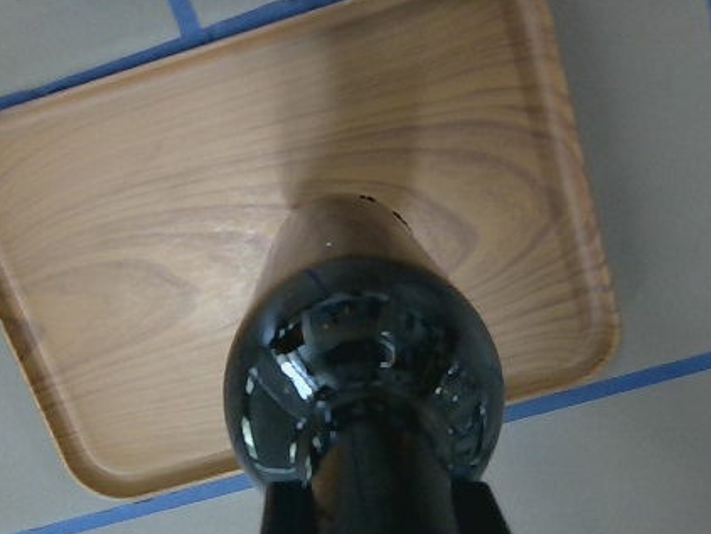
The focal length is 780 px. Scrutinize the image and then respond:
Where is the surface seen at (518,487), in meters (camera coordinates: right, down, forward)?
(0.093, 0.127, 0.456)

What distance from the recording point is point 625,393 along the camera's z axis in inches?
17.28

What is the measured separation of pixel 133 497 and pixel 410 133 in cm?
25.2

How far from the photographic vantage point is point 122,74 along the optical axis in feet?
1.230

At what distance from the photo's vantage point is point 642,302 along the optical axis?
0.422m

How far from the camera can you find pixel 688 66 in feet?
1.260

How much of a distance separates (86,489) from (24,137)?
0.199 m

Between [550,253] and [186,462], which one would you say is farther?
[186,462]

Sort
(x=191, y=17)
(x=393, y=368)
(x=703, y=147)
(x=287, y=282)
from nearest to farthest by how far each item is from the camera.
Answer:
(x=393, y=368) < (x=287, y=282) < (x=191, y=17) < (x=703, y=147)

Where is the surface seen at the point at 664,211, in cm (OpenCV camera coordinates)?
(15.7, -2.8, 40.6)

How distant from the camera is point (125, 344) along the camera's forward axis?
420 mm

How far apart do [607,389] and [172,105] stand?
0.278 metres

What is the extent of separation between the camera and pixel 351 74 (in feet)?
1.243

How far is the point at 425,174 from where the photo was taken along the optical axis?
395mm

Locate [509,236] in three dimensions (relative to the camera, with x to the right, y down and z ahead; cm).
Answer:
(7.9, -1.6, 40.6)

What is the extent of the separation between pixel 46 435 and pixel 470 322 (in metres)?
0.318

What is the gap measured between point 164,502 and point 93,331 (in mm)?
113

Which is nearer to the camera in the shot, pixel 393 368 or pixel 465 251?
pixel 393 368

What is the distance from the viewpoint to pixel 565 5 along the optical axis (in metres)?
0.373

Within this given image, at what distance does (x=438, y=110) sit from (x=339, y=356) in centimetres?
22.3

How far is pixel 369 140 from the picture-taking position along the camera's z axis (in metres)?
0.389

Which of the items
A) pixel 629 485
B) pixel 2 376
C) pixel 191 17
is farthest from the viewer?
pixel 629 485

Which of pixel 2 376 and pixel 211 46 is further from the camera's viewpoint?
pixel 2 376
